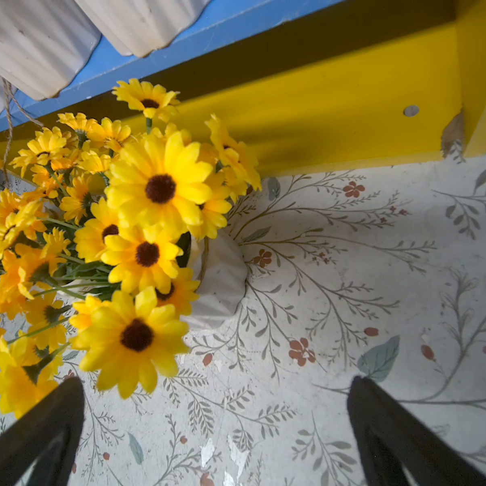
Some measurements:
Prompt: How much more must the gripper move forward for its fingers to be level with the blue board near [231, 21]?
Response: 0.11 m

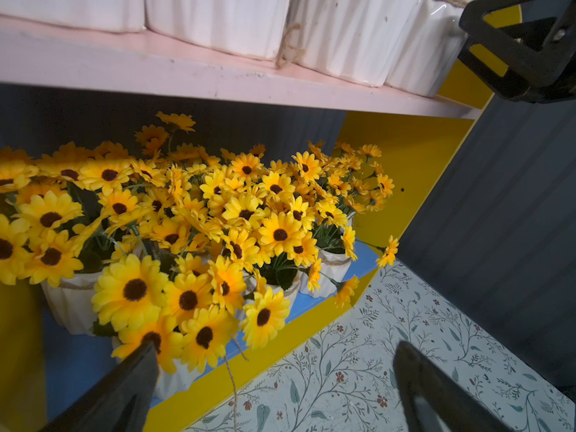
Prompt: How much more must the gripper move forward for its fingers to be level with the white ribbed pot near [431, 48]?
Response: 0.19 m

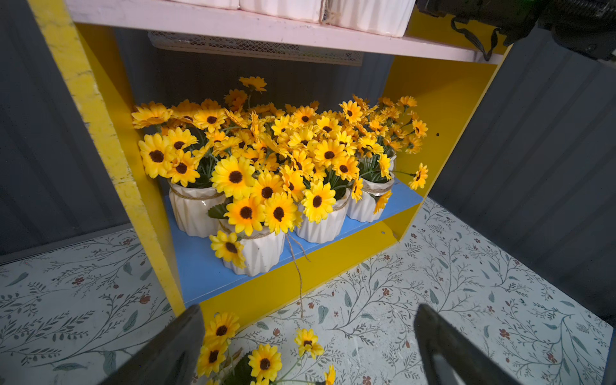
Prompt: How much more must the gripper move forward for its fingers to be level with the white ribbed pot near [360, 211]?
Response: 0.26 m

